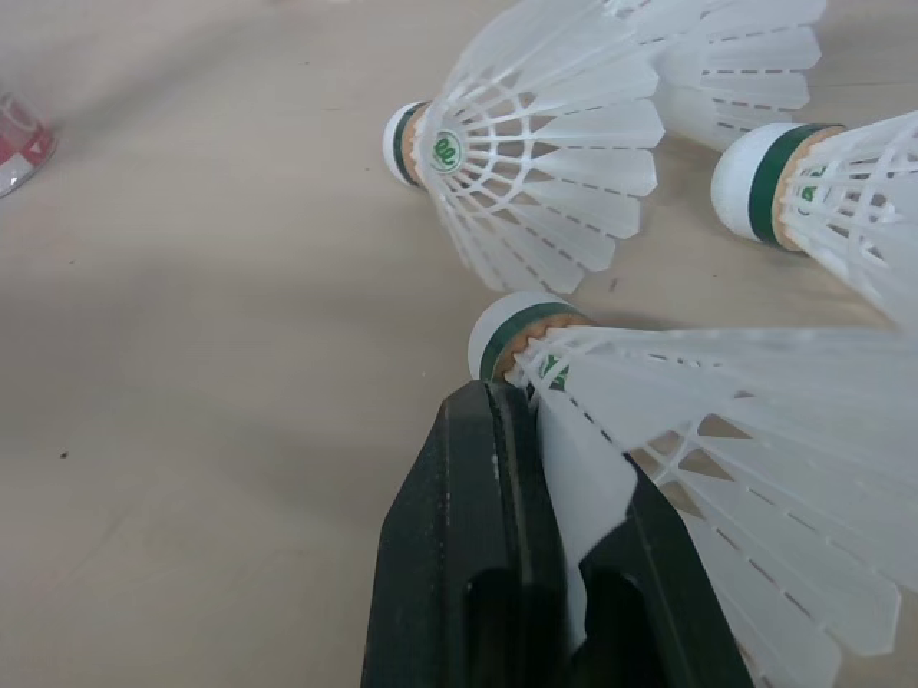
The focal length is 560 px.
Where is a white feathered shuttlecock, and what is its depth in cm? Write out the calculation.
Pixel: (531, 156)
Endpoints: (451, 238), (643, 55)
Size in pixels = sqrt((643 - 451)**2 + (238 - 55)**2) = 265 px
Real size ~ 6.7 cm
Depth = focal length * real size / size in pixels = 560 * 6.7 / 265 = 14.2 cm
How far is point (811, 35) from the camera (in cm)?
15.1
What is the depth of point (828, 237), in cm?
11.8
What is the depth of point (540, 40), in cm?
14.0
